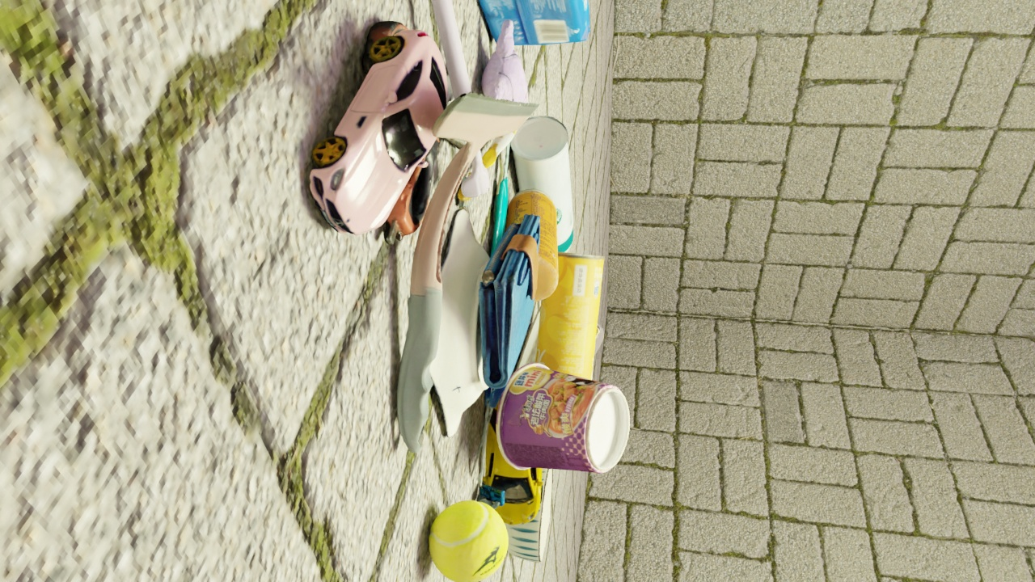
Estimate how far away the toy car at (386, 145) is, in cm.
38.9
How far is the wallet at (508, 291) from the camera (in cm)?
63.8
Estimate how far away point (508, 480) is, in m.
0.790
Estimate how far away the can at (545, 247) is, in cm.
80.7
